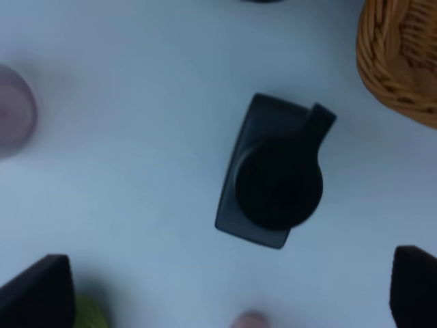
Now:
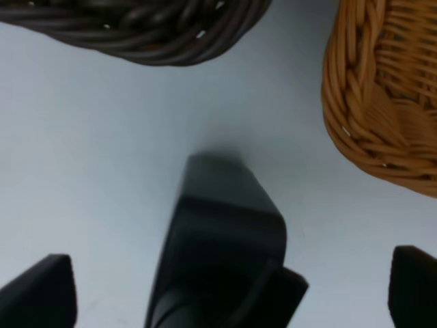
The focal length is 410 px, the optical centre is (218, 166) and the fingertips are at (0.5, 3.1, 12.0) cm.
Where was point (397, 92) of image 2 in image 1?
[415, 62]
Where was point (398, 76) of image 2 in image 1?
[417, 50]
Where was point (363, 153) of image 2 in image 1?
[383, 88]
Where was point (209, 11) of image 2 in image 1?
out of view
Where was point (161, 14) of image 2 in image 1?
out of view
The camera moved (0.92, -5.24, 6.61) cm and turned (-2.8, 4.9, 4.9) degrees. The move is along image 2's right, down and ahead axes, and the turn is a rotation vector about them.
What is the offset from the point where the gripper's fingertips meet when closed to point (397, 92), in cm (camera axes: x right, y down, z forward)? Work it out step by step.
Same point in image 1: (415, 62)
Lens distortion: small
Without the rotation = (415, 62) rotated by (2.8, -4.9, -4.9) degrees = (366, 30)
Disparity in y = 30 - 92 = -62 px
Pixels from centre = 30 - 166 = -136 px
Depth = (focal length * move down - pixels from centre * move ahead) / disparity = (410 * (-5.24) - (-136) * 6.61) / (-62) = (-2148.4 - (-898.96)) / (-62) = -1249.44 / (-62) = 20.2 cm
Right of the camera = (x - centre x) * depth / focal length = (397 - 218) * 20.2 / 410 = 8.8 cm
Down from the camera = (y - centre y) * depth / focal length = (92 - 166) * 20.2 / 410 = -3.6 cm
From the fingertips = (right, down, depth) - fingertips = (8.8, -3.6, 20.2) - (0.5, 3.1, 12.0) = (8.3, -6.7, 8.2) cm
Would the fingertips close on that exact spot? no
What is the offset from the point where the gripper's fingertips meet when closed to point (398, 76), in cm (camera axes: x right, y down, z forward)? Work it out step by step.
Same point in image 1: (417, 50)
Lens distortion: small
Without the rotation = (417, 50) rotated by (2.8, -4.9, -4.9) degrees = (367, 18)
Disparity in y = 18 - 76 = -58 px
Pixels from centre = 18 - 166 = -148 px
Depth = (focal length * move down - pixels from centre * move ahead) / disparity = (410 * (-5.24) - (-148) * 6.61) / (-58) = (-2148.4 - (-978.28)) / (-58) = -1170.12 / (-58) = 20.2 cm
Right of the camera = (x - centre x) * depth / focal length = (398 - 218) * 20.2 / 410 = 8.9 cm
Down from the camera = (y - centre y) * depth / focal length = (76 - 166) * 20.2 / 410 = -4.4 cm
From the fingertips = (right, down, depth) - fingertips = (8.9, -4.4, 20.2) - (0.5, 3.1, 12.0) = (8.4, -7.5, 8.2) cm
Would the fingertips close on that exact spot? no
